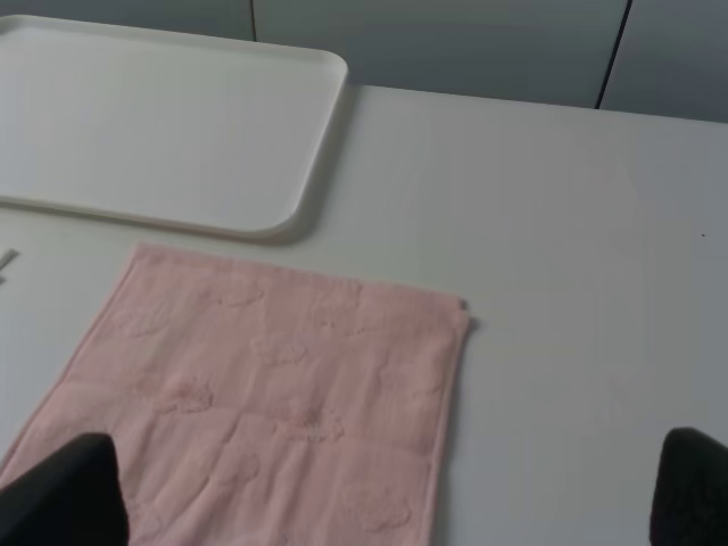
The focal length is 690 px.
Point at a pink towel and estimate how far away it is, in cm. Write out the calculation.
Location: (274, 398)
Edge pixels: (59, 381), (442, 444)
Size in pixels = sqrt((442 - 59)^2 + (444 - 381)^2) = 388 px
True size ≈ 23.1 cm
Distance = focal length * true size / size in pixels = 690 * 23.1 / 388 = 41.1 cm
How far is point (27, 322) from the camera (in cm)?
44.8
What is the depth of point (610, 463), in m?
0.40
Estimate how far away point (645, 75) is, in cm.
68.3
